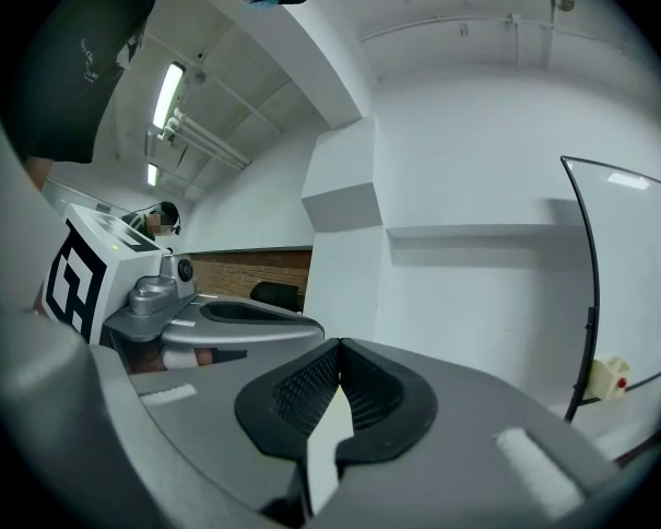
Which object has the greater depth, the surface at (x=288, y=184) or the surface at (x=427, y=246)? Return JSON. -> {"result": "surface at (x=288, y=184)"}
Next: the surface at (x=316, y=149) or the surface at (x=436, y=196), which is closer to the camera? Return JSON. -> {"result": "surface at (x=436, y=196)"}
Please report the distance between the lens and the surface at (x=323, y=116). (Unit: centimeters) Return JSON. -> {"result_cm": 76.9}
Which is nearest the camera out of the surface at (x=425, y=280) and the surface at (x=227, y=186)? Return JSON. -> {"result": "surface at (x=425, y=280)"}
